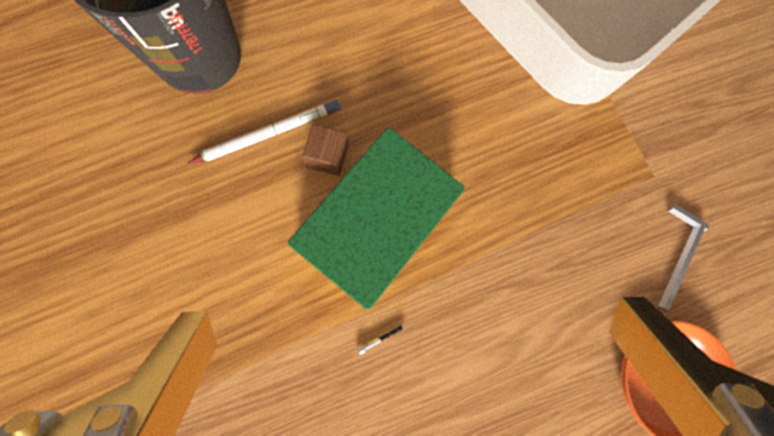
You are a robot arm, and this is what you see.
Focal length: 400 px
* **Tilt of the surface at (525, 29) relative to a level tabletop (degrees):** 90°
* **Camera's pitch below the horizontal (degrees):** 78°
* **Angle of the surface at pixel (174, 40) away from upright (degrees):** 4°
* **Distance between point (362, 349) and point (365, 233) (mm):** 75 mm
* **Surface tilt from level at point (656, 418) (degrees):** 1°
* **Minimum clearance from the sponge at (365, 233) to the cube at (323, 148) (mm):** 9 mm
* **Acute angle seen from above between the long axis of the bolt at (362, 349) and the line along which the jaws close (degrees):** 26°
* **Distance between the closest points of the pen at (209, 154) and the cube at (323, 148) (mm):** 11 mm
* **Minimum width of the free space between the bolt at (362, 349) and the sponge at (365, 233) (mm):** 19 mm
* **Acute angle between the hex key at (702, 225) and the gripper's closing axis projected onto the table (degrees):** 56°
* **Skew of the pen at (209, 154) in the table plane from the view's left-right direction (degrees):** 25°
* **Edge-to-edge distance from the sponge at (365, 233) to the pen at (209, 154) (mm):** 40 mm
